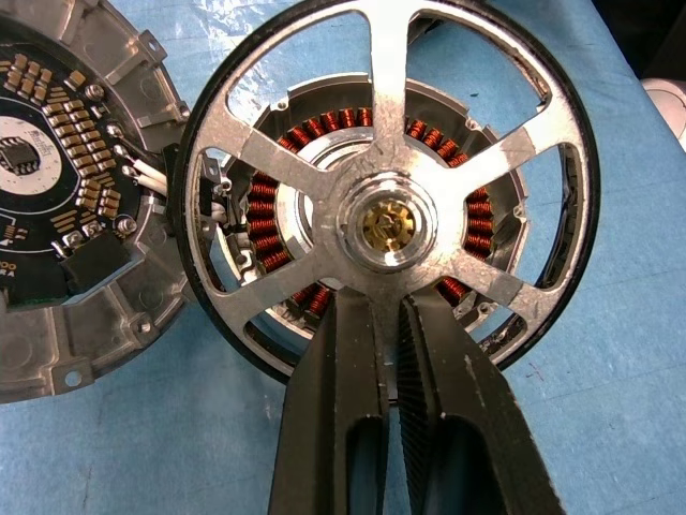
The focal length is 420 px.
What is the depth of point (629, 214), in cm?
17.1
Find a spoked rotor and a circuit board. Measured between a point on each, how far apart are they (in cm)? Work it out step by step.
Spoked rotor: at (388, 222), depth ≈ 8.3 cm
Circuit board: at (44, 160), depth ≈ 8.8 cm
Offset across the image ≈ 7.4 cm
Depth offset = 8.8 − 8.3 = 0.5 cm
Total distance = √(offset across the image² + depth offset²) = √(7.4² + 0.5²) = 7.4 cm
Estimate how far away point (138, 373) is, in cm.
13.1
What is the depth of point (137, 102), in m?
0.103
